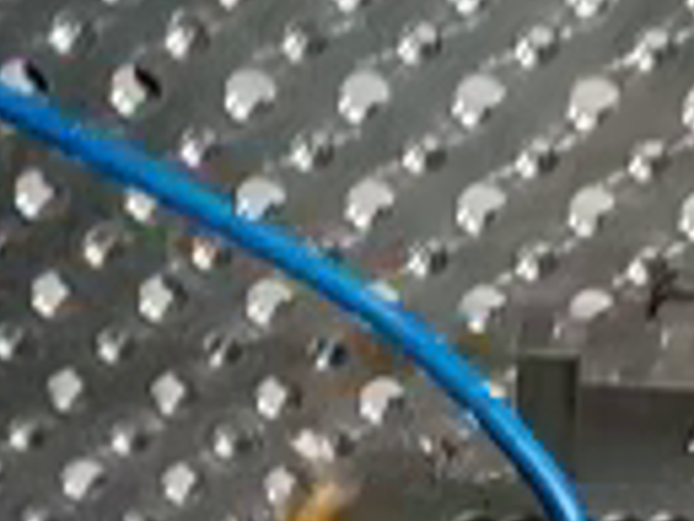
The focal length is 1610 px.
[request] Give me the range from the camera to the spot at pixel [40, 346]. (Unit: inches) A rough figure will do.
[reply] 13 inches, roughly.
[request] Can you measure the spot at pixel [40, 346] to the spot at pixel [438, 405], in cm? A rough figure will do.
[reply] Looks like 8 centimetres.
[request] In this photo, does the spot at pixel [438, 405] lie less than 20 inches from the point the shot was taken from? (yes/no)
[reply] Yes
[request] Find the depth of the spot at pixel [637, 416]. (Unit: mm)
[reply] 172 millimetres from the camera.
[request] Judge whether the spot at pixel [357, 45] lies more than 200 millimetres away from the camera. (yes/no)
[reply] Yes
